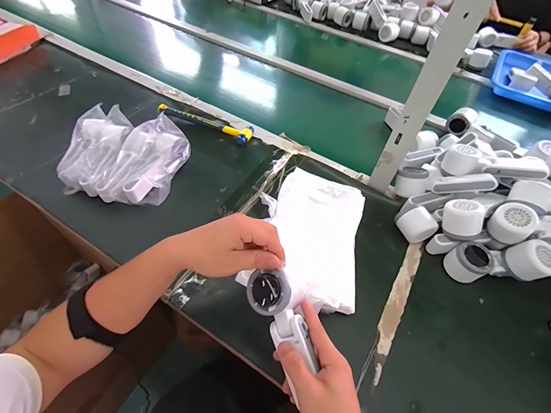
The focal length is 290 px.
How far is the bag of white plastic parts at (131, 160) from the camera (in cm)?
58.4
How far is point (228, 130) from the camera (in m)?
0.700
